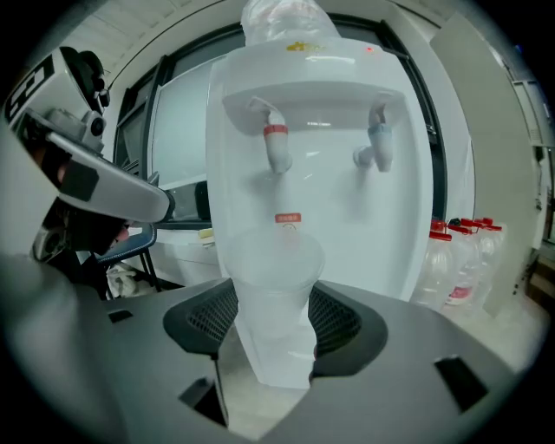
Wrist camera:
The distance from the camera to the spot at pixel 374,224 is 15.4 cm.
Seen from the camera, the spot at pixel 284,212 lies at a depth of 17.5 cm.
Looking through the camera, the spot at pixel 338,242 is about 16.8 cm away.
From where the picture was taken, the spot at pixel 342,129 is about 14.1 cm away.
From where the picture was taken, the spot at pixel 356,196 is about 15.4 cm away.
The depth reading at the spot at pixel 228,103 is 13.4 cm.
